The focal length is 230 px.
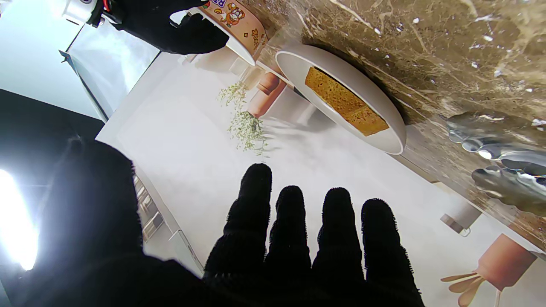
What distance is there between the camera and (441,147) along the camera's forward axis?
1.068 feet

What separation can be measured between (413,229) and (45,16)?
12.694 feet

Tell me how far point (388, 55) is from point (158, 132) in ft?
3.116

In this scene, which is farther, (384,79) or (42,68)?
(42,68)

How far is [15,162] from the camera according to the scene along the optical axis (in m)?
2.760

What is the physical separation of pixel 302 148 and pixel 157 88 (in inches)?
29.05

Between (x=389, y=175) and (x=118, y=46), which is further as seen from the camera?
(x=118, y=46)

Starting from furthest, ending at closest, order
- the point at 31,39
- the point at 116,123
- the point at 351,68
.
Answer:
the point at 31,39 → the point at 116,123 → the point at 351,68

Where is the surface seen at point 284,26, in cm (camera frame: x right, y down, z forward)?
(1.2, -19.1, 33.9)

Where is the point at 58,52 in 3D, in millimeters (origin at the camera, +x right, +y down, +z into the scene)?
(-2721, -1312, 2862)

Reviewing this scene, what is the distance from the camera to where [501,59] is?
142 millimetres

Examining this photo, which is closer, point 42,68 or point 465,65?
point 465,65

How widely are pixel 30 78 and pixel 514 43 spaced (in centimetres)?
445.1

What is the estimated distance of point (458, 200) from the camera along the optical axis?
1.755ft

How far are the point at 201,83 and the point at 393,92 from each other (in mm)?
821

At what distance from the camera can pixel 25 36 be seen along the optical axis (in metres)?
2.563

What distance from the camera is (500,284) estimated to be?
46.1 centimetres

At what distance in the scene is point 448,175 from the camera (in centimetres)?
40.6

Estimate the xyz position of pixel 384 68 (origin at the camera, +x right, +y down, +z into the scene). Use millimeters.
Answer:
(115, -95, 248)

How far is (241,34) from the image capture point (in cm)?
40.6

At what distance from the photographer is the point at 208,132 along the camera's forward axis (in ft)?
2.852

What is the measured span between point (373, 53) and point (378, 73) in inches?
1.44

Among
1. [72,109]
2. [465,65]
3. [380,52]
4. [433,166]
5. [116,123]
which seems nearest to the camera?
[465,65]
